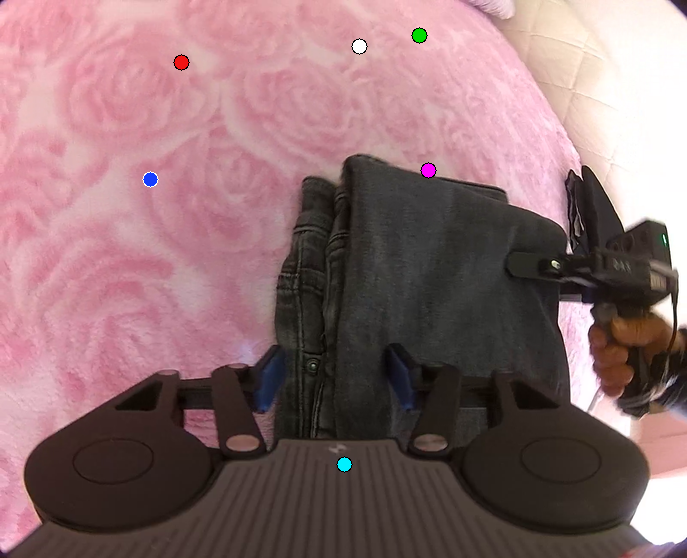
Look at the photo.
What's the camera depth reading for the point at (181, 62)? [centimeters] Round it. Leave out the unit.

18

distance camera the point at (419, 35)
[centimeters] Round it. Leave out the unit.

37

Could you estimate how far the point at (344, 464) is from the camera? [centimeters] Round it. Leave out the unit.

6

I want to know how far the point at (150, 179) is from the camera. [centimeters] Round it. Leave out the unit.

16

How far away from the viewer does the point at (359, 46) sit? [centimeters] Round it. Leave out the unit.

28

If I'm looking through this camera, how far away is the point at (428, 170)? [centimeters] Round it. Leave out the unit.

28

